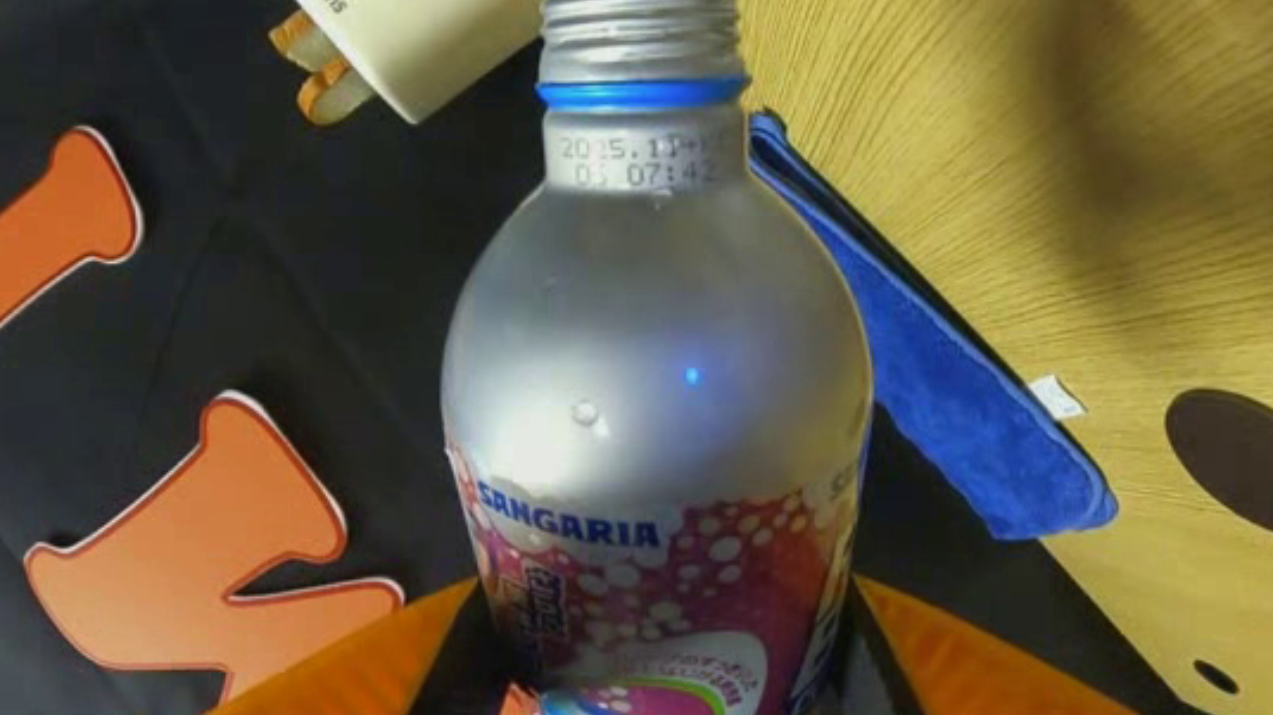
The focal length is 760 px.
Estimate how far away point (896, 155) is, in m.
0.312
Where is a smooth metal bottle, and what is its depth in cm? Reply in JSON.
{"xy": [659, 376], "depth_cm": 8.6}
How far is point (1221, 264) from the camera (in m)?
0.184
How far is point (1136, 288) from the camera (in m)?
0.231
